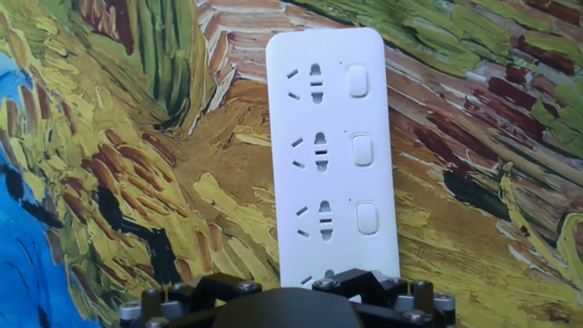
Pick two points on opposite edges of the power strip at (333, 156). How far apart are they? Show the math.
Real size ≈ 7.1 cm
Endpoints: (273, 161), (390, 153)
Size in pixels = √((390 - 273)² + (161 - 153)²) = 117 px
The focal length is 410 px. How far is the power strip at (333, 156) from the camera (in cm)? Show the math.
Depth = focal length · real size / size in pixels = 410 · 7.1 / 117 = 24.9 cm
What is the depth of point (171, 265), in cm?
27.3
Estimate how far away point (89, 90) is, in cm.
27.2
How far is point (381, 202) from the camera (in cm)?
25.2
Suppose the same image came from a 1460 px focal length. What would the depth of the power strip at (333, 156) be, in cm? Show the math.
Depth = focal length · real size / size in pixels = 1460 · 7.1 / 117 = 88.6 cm
